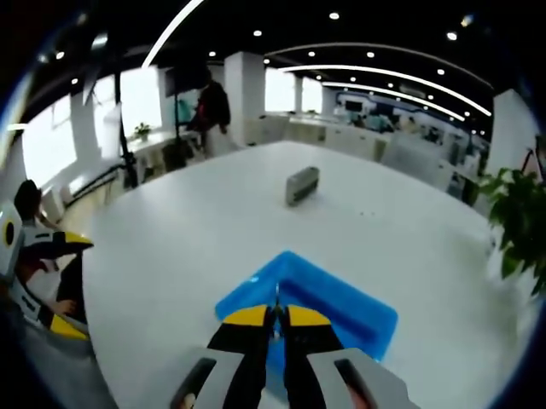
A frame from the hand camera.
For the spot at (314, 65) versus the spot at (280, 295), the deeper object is the spot at (314, 65).
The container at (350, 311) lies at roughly 19.1 cm from the camera.
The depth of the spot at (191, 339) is 17.1 cm.
